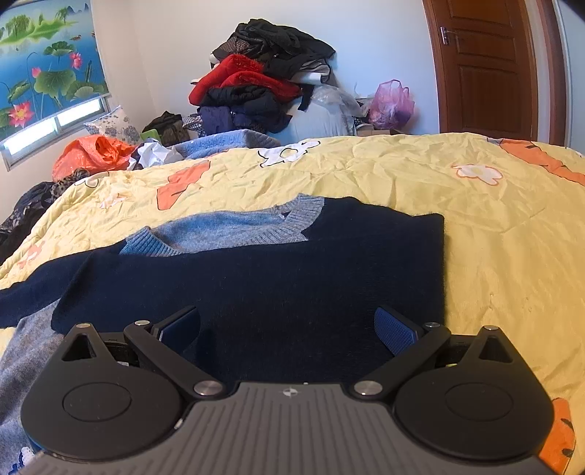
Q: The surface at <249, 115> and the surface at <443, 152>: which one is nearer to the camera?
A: The surface at <443, 152> is the nearer one.
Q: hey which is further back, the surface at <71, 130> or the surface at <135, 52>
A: It's the surface at <135, 52>.
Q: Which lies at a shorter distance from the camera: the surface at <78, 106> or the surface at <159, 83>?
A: The surface at <78, 106> sits closer.
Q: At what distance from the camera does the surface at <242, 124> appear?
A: I'd say 1.38 m.
